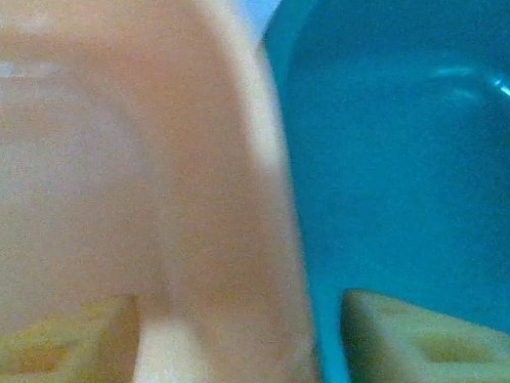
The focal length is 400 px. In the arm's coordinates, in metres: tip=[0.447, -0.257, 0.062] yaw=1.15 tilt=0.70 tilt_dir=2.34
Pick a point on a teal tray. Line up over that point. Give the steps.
Teal tray: pixel (413, 166)
Where the gripper would land: (209, 296)
Gap right in the picture ≈ 0.081 m
Gap up in the picture ≈ 0.044 m
Picture right, in the arm's axes = (cos(yaw), sin(yaw)) = (cos(1.15), sin(1.15)) = (0.408, 0.913)
Picture up, in the arm's axes = (-sin(yaw), cos(yaw)) = (-0.913, 0.408)
Move = gap right * picture right + gap up * picture up = 0.081 * (0.408, 0.913) + 0.044 * (-0.913, 0.408) = (-0.007, 0.092) m
Target = tip + move = (0.447, -0.257) + (-0.007, 0.092) = (0.440, -0.165) m
Distance to move = sqrt((-0.007)^2 + 0.092^2) = 0.092 m
Lined up already (within 0.02 m)? 0.092 >= 0.02, so no
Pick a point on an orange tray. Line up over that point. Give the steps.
Orange tray: pixel (24, 145)
Where the gripper would land: (209, 296)
Gap right in the picture ≈ -0.056 m
Gap up in the picture ≈ 0.044 m
Picture right, in the arm's axes = (cos(yaw), sin(yaw)) = (cos(1.15), sin(1.15)) = (0.408, 0.913)
Picture up, in the arm's axes = (-sin(yaw), cos(yaw)) = (-0.913, 0.408)
Move = gap right * picture right + gap up * picture up = -0.056 * (0.408, 0.913) + 0.044 * (-0.913, 0.408) = (-0.063, -0.033) m
Target = tip + move = (0.447, -0.257) + (-0.063, -0.033) = (0.384, -0.290) m
Distance to move = sqrt((-0.063)^2 + (-0.033)^2) = 0.071 m
Lined up already (within 0.02 m)? 0.071 >= 0.02, so no
